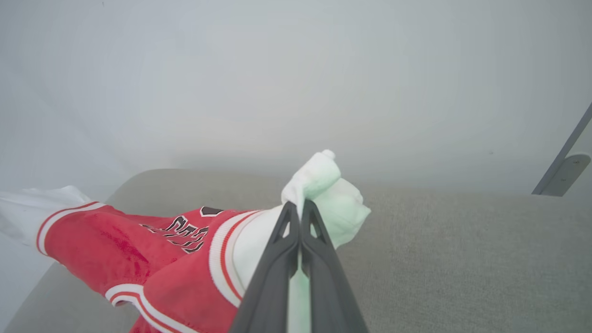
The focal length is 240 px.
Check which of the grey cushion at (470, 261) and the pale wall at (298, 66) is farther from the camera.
The pale wall
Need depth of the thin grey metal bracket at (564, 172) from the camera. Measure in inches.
15.9in
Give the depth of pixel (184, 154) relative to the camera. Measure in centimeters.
70.7cm
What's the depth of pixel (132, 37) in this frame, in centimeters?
44.3cm
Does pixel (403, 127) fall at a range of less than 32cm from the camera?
No
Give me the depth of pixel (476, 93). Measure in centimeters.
34.6cm
